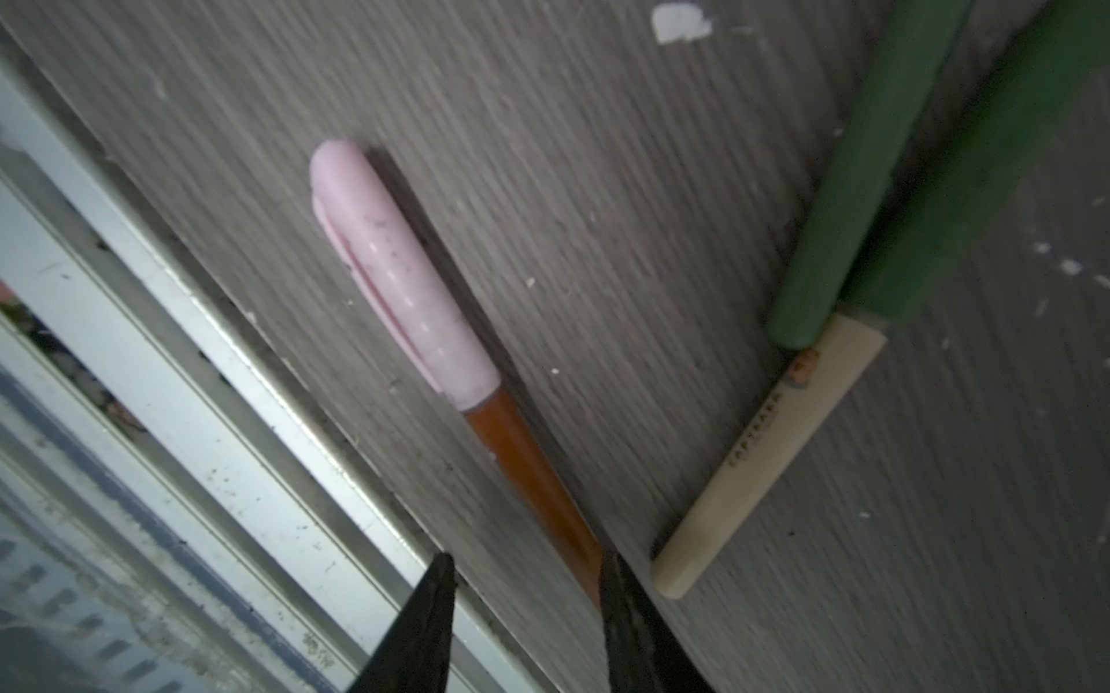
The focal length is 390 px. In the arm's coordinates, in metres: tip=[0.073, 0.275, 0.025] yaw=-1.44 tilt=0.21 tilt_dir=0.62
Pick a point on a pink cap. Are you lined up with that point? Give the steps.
Pink cap: at (372, 237)
Spot straight below the gripper: (533, 520)
Gap right in the image ~ -0.032 m
Gap up in the image ~ 0.074 m
Image right, in the arm's axes = (cos(yaw), sin(yaw)) = (cos(-1.44), sin(-1.44)) = (0.130, -0.991)
Image up, in the arm's axes = (-sin(yaw), cos(yaw)) = (0.991, 0.130)
Move = gap right * image right + gap up * image up = -0.032 * (0.130, -0.991) + 0.074 * (0.991, 0.130) = (0.069, 0.041) m
Target = tip + move = (0.073, 0.275) + (0.069, 0.041) = (0.142, 0.316) m
Length of the move = sqrt(0.069**2 + 0.041**2) = 0.080 m
Lined up (within 0.02 m)? 0.080 >= 0.02, so no
